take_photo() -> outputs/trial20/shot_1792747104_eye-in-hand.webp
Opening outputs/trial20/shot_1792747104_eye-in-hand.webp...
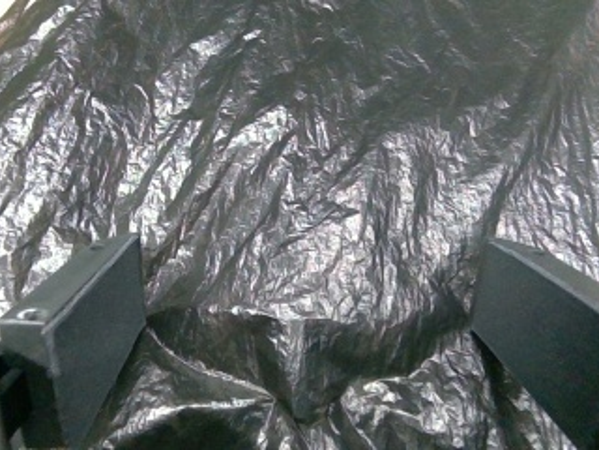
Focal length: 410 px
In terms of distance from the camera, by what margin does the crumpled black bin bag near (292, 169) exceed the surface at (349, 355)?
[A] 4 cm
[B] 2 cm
[A]
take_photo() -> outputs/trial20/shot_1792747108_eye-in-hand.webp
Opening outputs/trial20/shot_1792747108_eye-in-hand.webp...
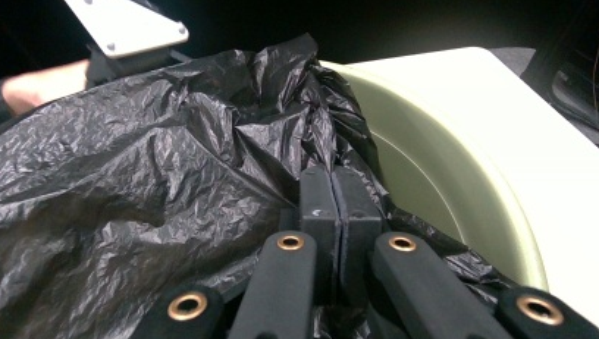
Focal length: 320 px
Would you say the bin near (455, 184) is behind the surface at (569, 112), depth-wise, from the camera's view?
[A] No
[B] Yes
[A]
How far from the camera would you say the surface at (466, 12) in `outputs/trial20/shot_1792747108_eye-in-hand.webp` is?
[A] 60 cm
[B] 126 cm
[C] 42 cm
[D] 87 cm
[B]
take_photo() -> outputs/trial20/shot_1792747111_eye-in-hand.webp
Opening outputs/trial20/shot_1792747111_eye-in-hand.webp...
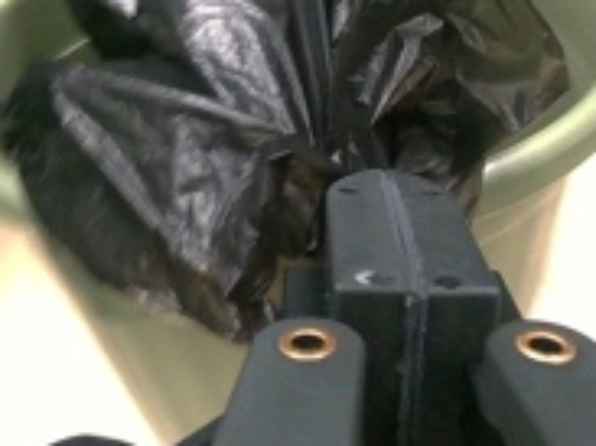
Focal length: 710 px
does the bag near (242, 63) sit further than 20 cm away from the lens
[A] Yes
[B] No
[B]
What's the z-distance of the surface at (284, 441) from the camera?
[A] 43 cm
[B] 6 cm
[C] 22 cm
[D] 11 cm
[B]
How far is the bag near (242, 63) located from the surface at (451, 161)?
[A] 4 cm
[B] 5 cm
[B]
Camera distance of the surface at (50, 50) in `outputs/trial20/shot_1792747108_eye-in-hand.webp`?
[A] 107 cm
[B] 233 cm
[A]
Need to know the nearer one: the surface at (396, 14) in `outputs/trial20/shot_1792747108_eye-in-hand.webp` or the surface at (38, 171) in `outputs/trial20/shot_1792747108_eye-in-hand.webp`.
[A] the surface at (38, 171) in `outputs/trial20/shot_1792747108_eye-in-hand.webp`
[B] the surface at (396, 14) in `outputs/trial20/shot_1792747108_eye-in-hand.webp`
[A]
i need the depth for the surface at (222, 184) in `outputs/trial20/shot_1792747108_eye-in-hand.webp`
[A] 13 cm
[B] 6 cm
[A]
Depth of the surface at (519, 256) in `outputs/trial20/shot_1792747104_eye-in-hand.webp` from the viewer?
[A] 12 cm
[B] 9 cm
[B]
